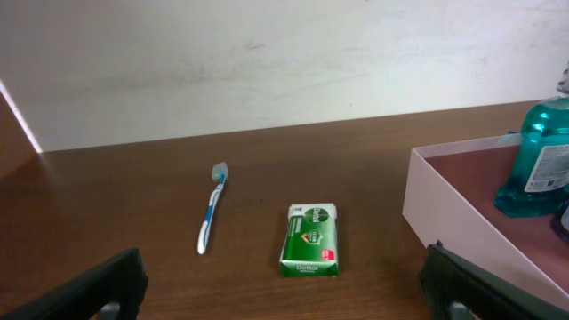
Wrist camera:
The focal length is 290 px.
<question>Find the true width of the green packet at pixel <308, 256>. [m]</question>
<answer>About 0.052 meters</answer>
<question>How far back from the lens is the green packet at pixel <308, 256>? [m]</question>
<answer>About 0.279 meters</answer>
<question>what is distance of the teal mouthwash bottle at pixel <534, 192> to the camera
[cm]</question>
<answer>About 30.0 centimeters</answer>
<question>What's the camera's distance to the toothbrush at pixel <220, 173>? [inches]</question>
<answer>About 18.2 inches</answer>
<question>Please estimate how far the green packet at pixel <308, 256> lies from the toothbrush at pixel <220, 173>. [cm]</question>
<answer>About 23.4 centimeters</answer>
